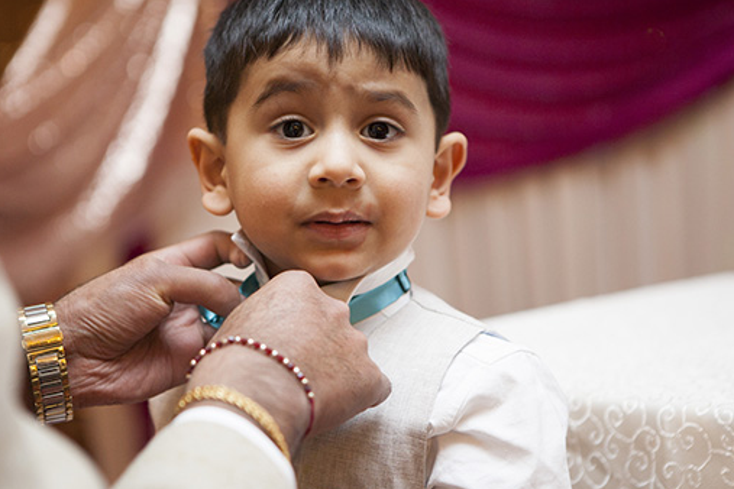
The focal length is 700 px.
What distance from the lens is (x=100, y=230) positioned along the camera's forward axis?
2.67 meters

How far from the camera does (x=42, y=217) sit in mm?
2720

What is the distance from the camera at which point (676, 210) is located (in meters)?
2.61

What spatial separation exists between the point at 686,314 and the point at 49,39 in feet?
8.10

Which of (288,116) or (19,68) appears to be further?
(19,68)

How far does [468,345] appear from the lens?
2.81 ft

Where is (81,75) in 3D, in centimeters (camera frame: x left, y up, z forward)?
(109, 64, 263)

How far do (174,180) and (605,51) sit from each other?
175cm

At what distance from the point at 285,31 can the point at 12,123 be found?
7.14 feet

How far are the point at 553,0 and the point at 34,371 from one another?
2.27 metres

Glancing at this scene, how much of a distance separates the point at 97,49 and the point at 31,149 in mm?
468

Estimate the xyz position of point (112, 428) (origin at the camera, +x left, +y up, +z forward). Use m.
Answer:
(1.15, -0.83, 3.12)

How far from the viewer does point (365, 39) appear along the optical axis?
33.9 inches

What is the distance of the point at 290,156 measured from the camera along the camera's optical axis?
0.86 meters

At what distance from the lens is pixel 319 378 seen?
2.14 ft

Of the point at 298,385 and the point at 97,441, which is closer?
the point at 298,385

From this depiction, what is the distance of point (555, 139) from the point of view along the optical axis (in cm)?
268

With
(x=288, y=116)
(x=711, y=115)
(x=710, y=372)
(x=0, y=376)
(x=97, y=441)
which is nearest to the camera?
(x=0, y=376)

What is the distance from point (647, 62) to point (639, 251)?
0.68 meters

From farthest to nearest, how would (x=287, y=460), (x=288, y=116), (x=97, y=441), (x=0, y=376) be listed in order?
(x=97, y=441), (x=288, y=116), (x=287, y=460), (x=0, y=376)

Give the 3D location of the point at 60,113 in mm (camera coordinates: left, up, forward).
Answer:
(1183, 505, 2662)

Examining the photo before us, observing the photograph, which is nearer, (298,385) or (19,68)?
(298,385)

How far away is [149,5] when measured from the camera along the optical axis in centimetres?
262
